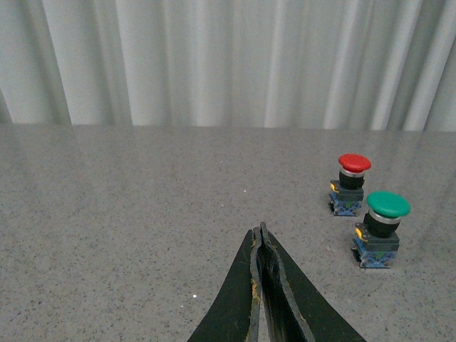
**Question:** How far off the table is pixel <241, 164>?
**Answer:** Its height is 0.0 centimeters.

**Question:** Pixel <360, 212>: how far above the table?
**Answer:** It's 0.0 centimeters up.

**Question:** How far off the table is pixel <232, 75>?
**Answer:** It's 11.7 centimeters up.

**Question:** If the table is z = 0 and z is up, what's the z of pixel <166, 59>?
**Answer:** Its height is 15.0 centimeters.

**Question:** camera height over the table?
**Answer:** The camera is at 22.2 centimeters.

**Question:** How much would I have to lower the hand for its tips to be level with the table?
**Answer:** The tips are 15.7 centimeters up.

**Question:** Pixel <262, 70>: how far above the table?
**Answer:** It's 13.0 centimeters up.

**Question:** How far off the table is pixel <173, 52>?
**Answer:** Its height is 16.5 centimeters.

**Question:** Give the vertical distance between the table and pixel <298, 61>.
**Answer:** Its height is 14.9 centimeters.

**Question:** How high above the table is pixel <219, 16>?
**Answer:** Its height is 23.4 centimeters.

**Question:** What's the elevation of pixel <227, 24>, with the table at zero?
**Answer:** Its height is 22.1 centimeters.

